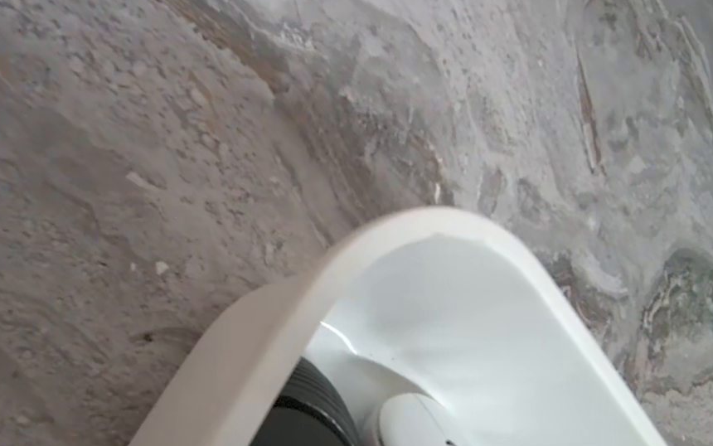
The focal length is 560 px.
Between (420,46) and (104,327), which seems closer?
(104,327)

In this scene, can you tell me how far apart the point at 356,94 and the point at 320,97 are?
15 millimetres

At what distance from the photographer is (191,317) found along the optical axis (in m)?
0.145

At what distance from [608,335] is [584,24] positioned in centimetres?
13.6

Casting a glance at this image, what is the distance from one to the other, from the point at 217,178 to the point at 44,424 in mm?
75

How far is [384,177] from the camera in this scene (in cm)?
19.8

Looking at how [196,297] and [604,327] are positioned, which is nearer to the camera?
[196,297]

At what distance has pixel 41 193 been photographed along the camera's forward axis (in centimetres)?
12.5

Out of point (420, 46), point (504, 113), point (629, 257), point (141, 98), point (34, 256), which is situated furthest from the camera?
point (629, 257)

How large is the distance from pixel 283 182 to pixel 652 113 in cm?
23.6

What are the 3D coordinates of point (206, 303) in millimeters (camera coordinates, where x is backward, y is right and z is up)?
(-148, -42, -21)

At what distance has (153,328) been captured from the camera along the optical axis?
138mm

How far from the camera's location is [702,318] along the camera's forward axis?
0.350 m

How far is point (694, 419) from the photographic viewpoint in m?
0.335

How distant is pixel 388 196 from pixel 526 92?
0.302ft

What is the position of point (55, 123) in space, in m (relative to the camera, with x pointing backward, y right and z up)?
(-0.130, -0.072, 0.022)

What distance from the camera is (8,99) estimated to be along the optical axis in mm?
124

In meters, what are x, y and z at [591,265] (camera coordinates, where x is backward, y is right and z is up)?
(-0.277, 0.107, -0.022)

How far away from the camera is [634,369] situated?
29.6 cm

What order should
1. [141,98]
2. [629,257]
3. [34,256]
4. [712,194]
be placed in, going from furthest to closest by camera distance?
[712,194] → [629,257] → [141,98] → [34,256]

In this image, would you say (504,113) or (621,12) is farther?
(621,12)

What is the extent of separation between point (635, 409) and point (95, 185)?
6.39 inches

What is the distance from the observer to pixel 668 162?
33.6cm
